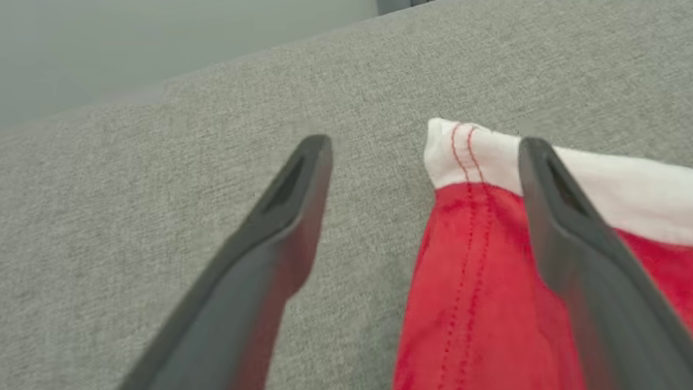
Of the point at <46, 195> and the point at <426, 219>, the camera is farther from the point at <46, 195>.
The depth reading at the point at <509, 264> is 13.8cm.
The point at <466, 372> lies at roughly 12.5cm from the camera.
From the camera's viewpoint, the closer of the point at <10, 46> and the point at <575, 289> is the point at <575, 289>.
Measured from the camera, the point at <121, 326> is 16.6cm away.
